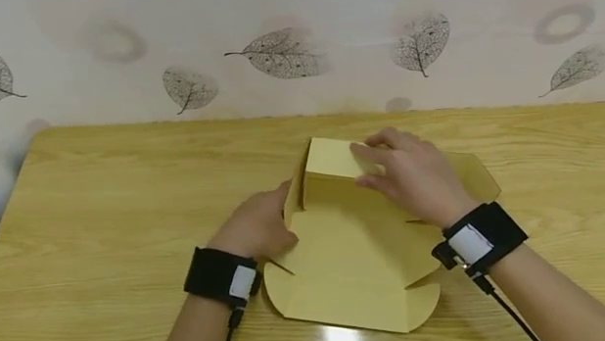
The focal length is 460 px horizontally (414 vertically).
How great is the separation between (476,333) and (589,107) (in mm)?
467

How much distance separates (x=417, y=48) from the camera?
61.4cm

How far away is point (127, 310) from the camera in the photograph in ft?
1.85

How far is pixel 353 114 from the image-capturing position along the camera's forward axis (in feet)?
2.45

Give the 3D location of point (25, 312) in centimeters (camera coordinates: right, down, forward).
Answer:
(-32.6, 18.5, 56.0)

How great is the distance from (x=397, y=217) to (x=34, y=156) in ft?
1.76

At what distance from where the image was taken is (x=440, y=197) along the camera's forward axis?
1.524 ft

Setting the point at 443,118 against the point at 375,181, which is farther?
the point at 443,118

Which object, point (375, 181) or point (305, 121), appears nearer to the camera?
point (375, 181)

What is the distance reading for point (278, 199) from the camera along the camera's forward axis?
0.55 meters

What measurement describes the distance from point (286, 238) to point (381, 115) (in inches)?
12.21

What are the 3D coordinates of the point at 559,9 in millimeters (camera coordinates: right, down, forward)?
(334, -232, 587)

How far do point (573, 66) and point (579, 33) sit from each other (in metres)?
0.07

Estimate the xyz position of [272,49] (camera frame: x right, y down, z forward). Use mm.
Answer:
(-39, -178, 609)

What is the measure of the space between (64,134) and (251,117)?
286mm

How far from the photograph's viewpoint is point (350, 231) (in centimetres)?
61.2

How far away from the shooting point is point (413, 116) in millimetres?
743

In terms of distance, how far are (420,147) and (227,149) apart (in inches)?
12.19

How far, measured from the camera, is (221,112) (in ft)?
2.41

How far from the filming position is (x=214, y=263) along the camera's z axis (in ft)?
1.55
